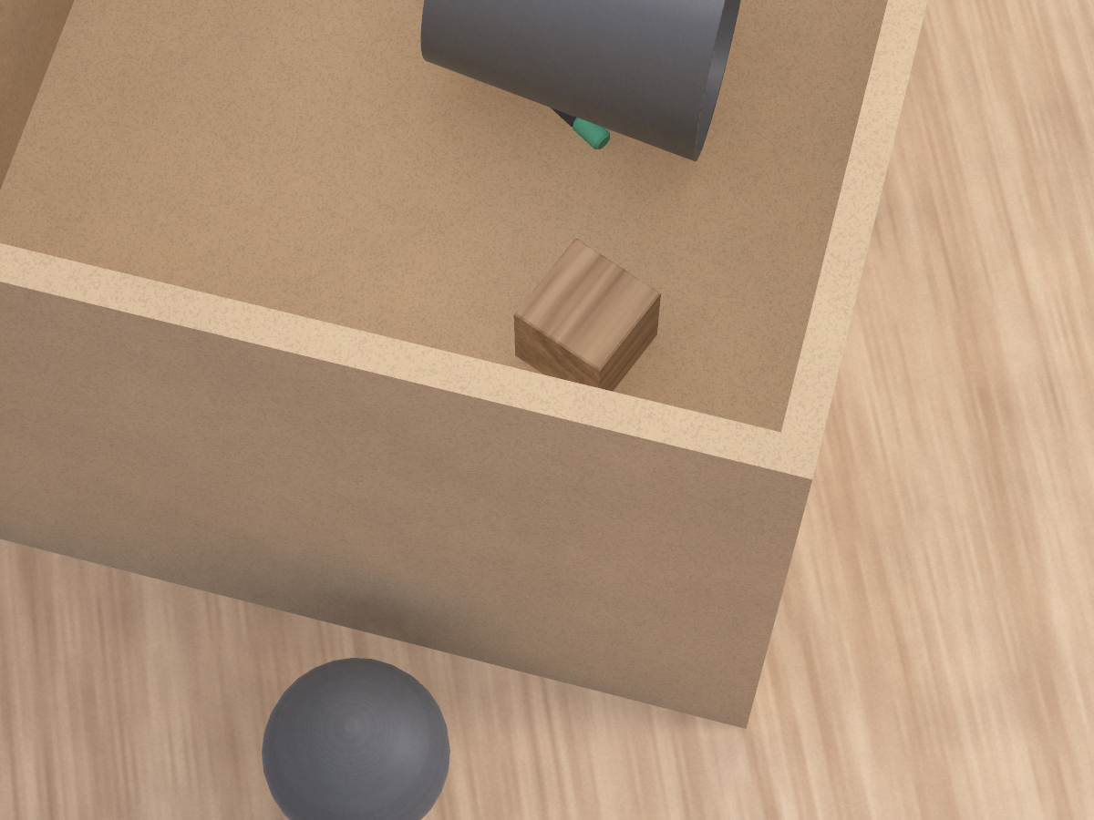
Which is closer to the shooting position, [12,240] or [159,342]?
[159,342]

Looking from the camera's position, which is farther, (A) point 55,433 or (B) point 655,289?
(B) point 655,289

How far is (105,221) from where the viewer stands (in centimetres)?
86.0

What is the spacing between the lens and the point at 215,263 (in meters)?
0.854

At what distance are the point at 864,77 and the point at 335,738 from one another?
1.015 feet

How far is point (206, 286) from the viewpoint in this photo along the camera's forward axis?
851 millimetres

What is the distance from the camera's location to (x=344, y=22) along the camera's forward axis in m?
0.890

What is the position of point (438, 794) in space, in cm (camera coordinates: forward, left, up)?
(75.9, 3.2, -11.6)

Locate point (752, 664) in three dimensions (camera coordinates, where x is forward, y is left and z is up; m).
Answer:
(0.733, -0.060, -0.074)

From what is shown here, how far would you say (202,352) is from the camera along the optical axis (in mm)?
619

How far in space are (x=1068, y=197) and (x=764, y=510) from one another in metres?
0.295

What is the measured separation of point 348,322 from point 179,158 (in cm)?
8.6

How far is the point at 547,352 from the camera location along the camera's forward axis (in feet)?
2.685

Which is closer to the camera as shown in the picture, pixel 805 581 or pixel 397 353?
pixel 397 353

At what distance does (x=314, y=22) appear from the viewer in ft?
2.921

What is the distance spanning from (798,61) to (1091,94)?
103 mm

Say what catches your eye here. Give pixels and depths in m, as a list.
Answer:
- cube [586,320]: 0.809 m

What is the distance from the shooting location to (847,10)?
2.925 ft
